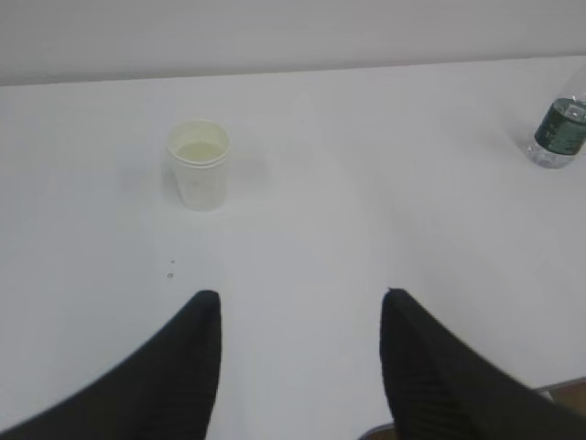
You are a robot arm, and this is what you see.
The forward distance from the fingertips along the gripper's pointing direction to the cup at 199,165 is 34.9 centimeters.
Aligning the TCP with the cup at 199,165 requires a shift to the left.
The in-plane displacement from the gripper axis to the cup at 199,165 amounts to 10.2 centimeters to the left and 5.7 centimeters down.
